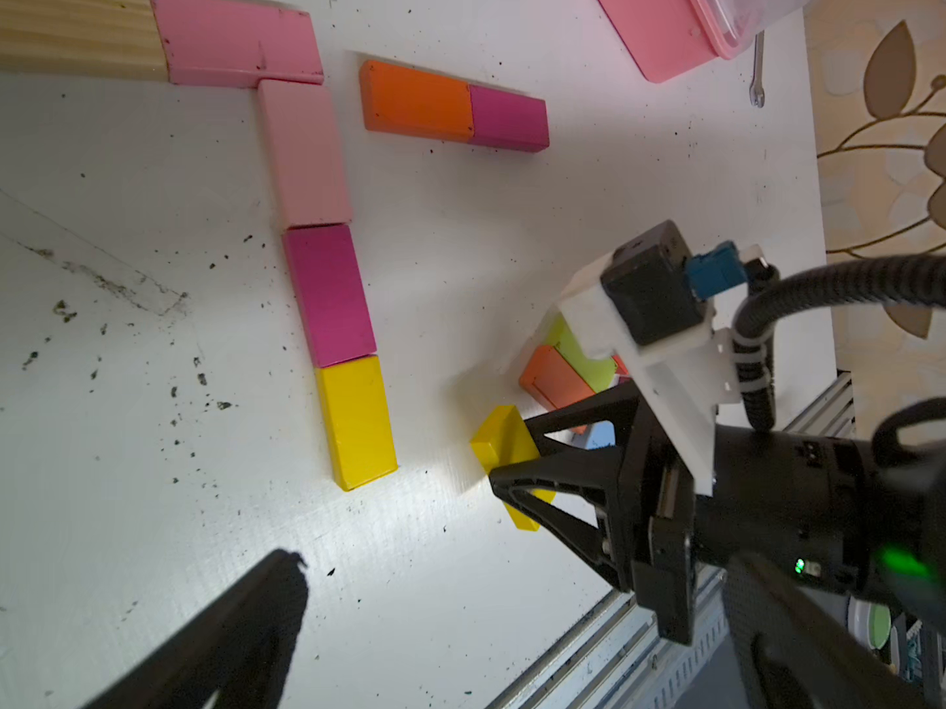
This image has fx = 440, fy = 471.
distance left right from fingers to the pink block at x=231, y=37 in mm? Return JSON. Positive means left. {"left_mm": 121}
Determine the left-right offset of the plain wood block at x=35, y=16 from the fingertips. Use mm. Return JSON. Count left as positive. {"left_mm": 166}
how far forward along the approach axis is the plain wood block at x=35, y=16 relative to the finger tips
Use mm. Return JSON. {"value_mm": 117}
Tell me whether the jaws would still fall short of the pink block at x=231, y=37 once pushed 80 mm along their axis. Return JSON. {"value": true}
